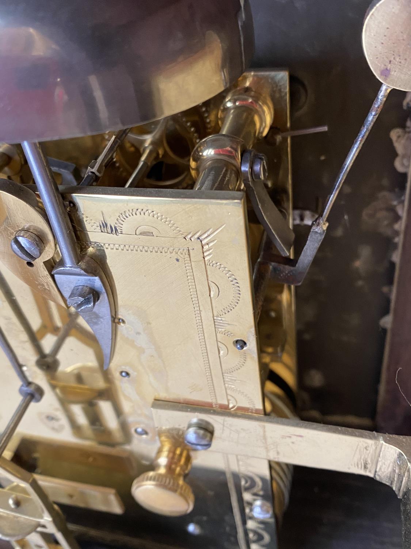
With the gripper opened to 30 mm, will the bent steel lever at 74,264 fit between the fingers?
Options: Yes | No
Yes
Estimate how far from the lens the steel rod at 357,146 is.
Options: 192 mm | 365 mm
192 mm
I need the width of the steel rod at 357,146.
2 mm
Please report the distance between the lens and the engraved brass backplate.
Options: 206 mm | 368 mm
206 mm
